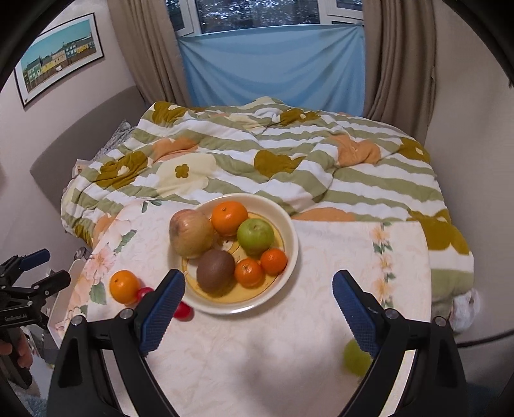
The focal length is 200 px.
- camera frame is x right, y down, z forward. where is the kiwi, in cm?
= (-5.2, 6.5, 23.9)
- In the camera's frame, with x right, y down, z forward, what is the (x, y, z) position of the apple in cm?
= (-8.7, 1.9, 25.0)
